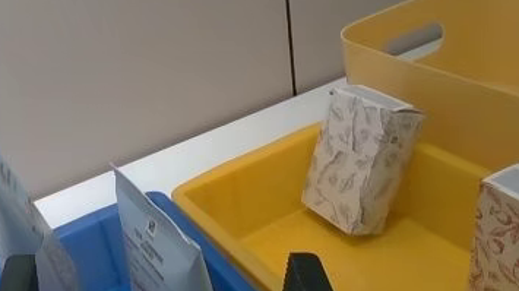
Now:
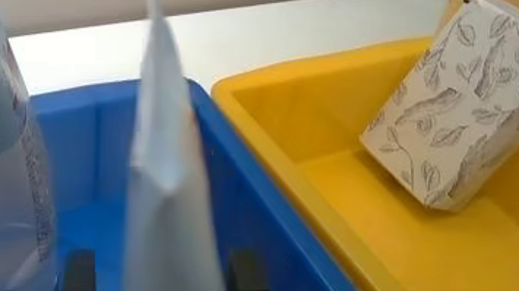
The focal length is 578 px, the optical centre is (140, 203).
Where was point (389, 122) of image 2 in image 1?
[314, 183]
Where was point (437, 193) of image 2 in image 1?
[353, 224]
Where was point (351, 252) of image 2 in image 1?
[257, 271]
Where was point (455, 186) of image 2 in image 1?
[362, 216]
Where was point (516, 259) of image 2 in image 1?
[428, 256]
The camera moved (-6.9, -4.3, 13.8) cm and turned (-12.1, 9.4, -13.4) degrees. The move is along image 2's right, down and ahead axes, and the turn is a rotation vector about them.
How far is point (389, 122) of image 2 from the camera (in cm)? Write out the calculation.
In image 1: (314, 183)
Lens distortion: small
Corrected for the turn = (314, 183) rotated by (12.1, -9.4, 13.4) degrees = (232, 92)
Disparity in x = 232 − 389 = -157 px
Pixels from centre = 232 − 140 = 92 px
Depth = (focal length × move right − pixels from centre × move ahead) / disparity = (578 × (-6.9) − 92 × 13.8) / (-157) = (-3988.2 − 1269.6) / (-157) = -5257.8 / (-157) = 33.5 cm
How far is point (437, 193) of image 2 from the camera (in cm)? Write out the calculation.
In image 1: (353, 224)
Lens distortion: small
Corrected for the turn = (353, 224) rotated by (12.1, -9.4, 13.4) degrees = (256, 140)
Disparity in x = 256 − 437 = -181 px
Pixels from centre = 256 − 140 = 116 px
Depth = (focal length × move right − pixels from centre × move ahead) / disparity = (578 × (-6.9) − 116 × 13.8) / (-181) = (-3988.2 − 1600.8) / (-181) = -5589 / (-181) = 30.9 cm
